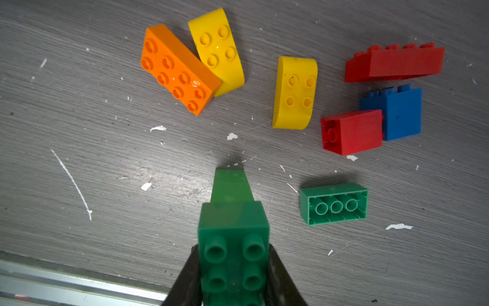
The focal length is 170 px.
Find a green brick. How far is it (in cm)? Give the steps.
Position in the image: (335, 203)
Edge pixels: (300, 207), (367, 200)
Size in the image = sqrt((367 - 300)^2 + (207 - 200)^2) = 67 px
Real size ≈ 6.8 cm
Distance from the camera = focal length * real size / size in the image = 170 * 6.8 / 67 = 17.3 cm
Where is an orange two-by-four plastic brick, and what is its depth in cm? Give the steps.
Position in the image: (168, 61)
Edge pixels: (160, 84), (191, 52)
Size in the image = sqrt((191 - 160)^2 + (84 - 52)^2) = 45 px
Real size ≈ 3.7 cm
Distance from the camera = focal length * real size / size in the image = 170 * 3.7 / 45 = 14.0 cm
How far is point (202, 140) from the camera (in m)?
0.178
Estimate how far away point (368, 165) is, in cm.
19.3
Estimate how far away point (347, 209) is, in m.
0.179
